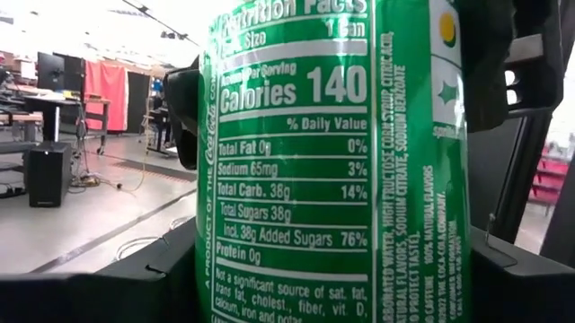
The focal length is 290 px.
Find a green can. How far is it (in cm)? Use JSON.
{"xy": [332, 245], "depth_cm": 5.6}
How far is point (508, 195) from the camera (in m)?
0.54
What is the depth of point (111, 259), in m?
2.16
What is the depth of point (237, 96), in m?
0.06
